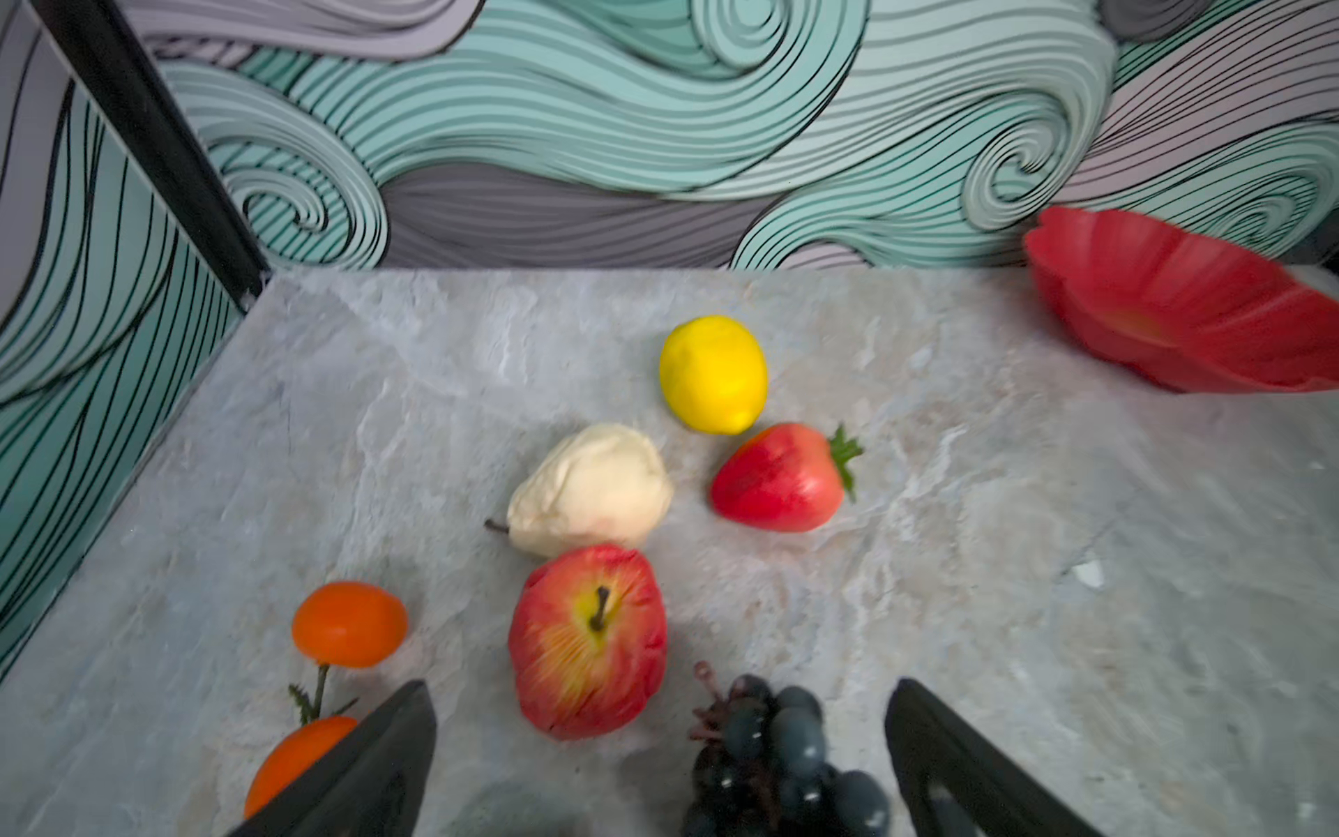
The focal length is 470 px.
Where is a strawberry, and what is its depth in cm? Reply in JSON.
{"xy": [778, 478], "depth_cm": 25.3}
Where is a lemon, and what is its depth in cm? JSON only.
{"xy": [713, 375], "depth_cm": 28.6}
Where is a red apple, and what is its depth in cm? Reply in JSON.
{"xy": [586, 642], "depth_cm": 17.2}
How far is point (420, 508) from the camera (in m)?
0.273
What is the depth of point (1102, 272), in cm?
46.9
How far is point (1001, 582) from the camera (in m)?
0.268
